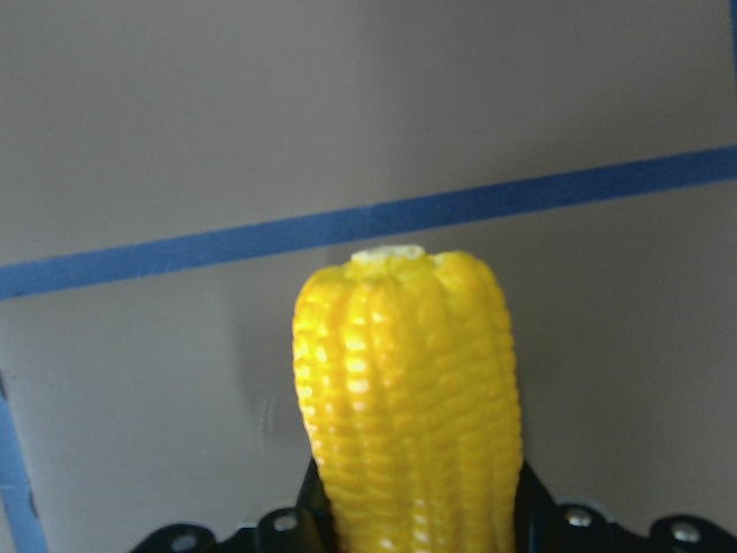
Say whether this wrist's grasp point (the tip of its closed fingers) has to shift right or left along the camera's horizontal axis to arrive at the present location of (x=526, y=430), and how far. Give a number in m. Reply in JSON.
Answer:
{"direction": "right", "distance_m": 0.035}

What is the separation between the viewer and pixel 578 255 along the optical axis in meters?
0.16

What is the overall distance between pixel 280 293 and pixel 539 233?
0.257ft

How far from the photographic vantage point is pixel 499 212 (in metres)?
0.16

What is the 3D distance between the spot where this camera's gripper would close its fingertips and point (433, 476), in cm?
4.6

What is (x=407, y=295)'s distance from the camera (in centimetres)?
11.7

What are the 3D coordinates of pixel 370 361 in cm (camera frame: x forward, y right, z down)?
(11.5, -0.1, 1.8)

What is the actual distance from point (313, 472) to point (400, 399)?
0.03 m

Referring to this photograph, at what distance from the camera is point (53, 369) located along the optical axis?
15.9cm

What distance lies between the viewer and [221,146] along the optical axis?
0.15 meters

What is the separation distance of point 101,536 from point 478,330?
5.36 inches

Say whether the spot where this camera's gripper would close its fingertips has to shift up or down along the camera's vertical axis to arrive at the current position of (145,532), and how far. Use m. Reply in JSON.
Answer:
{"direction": "down", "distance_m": 0.022}

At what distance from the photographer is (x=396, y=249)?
0.419ft

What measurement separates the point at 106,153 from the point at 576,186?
13.5cm

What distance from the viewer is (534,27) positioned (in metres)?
0.15

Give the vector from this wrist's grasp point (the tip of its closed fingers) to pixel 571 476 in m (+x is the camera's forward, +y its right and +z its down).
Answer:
(0.006, 0.050, 0.004)

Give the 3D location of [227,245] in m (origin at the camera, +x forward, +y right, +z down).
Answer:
(0.155, -0.043, -0.009)

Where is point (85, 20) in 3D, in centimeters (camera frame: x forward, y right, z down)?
(14.7, -8.0, -7.1)

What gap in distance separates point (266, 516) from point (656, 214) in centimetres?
13.5

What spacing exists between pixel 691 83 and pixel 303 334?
5.17 inches

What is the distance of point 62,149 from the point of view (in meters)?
0.15

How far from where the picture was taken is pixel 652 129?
15.4 cm
